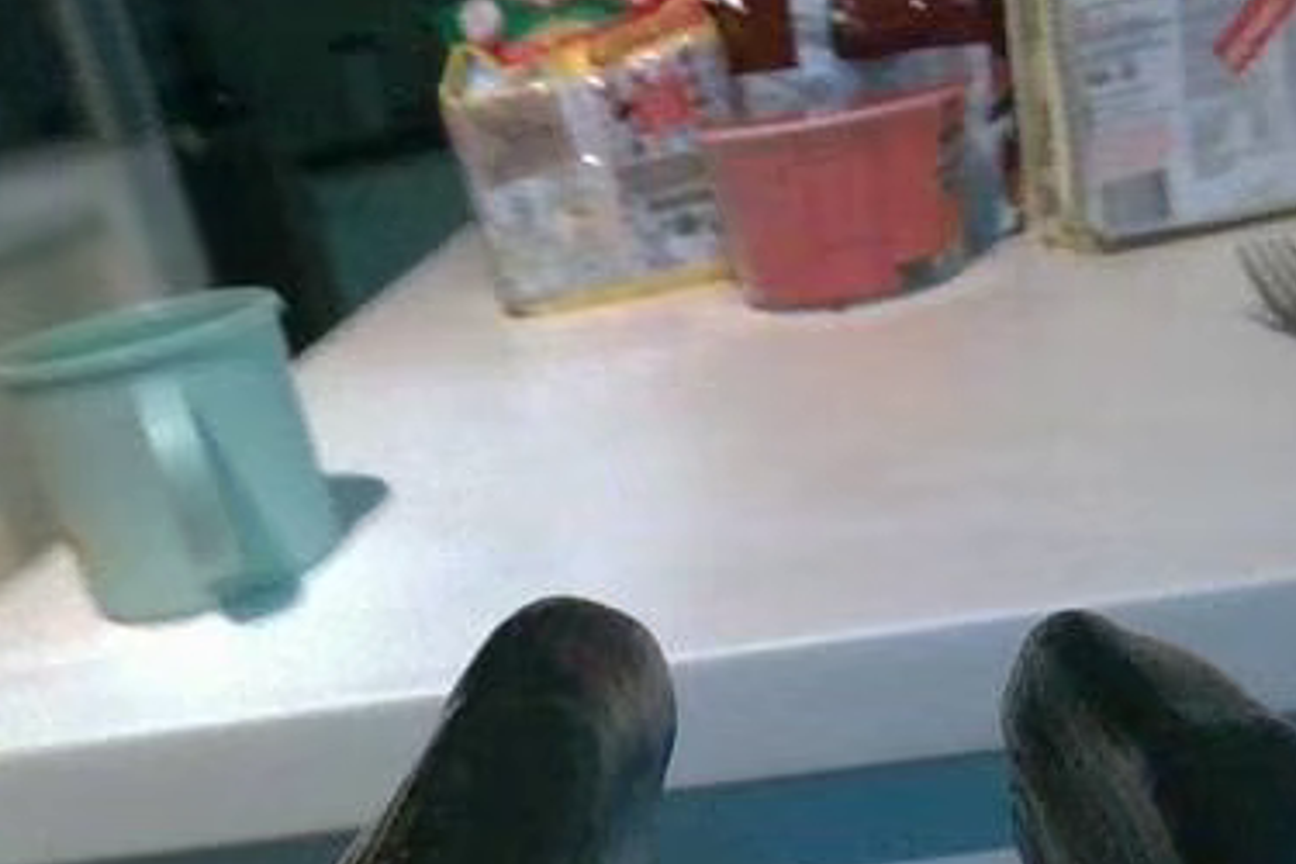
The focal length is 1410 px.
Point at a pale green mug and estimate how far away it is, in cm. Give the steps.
Location: (167, 423)
Endpoints: (51, 494), (304, 424)
Span in pixels = √((304 - 51)² + (494 - 424)²) = 263 px
Real span ≈ 7.4 cm
Distance = focal length × real span / span in pixels = 1410 × 7.4 / 263 = 39.7 cm
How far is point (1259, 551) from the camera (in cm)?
31.1
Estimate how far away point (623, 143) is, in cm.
70.1
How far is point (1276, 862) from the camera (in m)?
0.07
